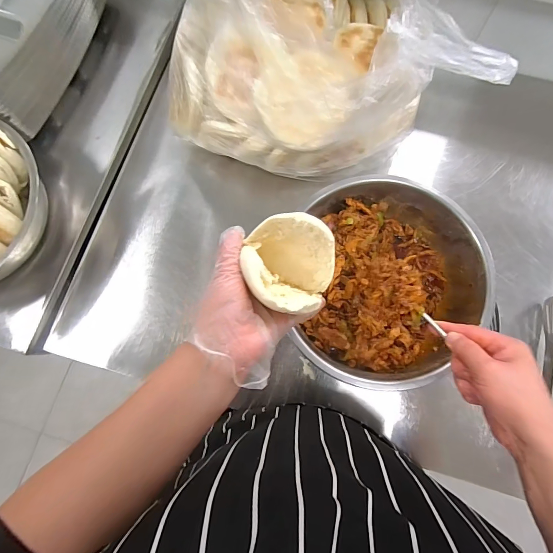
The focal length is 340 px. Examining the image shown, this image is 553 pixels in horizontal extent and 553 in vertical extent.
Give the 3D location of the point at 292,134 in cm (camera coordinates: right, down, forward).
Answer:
(2.3, -18.1, 42.7)

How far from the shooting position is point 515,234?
1.730ft

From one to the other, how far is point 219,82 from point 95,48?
1.107ft

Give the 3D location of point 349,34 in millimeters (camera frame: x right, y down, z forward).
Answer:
(105, -340, 467)

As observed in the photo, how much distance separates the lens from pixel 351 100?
367 millimetres

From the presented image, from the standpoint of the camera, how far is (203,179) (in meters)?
0.614

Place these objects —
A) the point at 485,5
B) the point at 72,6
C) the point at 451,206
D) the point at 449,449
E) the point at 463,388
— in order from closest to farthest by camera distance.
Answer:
the point at 463,388
the point at 451,206
the point at 485,5
the point at 72,6
the point at 449,449

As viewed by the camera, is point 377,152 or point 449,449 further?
point 449,449

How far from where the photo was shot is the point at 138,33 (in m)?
0.717

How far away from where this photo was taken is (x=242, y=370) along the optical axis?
27.6cm

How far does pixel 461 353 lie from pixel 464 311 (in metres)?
0.152

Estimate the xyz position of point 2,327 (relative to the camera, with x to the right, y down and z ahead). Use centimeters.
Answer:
(-40.8, 7.7, 53.7)

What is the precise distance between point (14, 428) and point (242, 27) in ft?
6.021

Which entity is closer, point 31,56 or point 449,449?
point 31,56

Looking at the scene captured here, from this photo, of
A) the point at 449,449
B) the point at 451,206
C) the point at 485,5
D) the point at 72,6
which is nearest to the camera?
the point at 451,206

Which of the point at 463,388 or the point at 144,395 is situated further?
the point at 463,388

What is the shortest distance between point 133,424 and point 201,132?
0.405m

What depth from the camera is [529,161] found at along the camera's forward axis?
0.549m

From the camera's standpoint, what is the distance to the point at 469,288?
17.67 inches

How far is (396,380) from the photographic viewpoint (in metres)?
0.409

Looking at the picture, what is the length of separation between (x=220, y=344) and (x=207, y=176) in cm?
42.1

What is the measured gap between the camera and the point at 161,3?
0.722 meters

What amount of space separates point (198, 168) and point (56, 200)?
0.243 meters
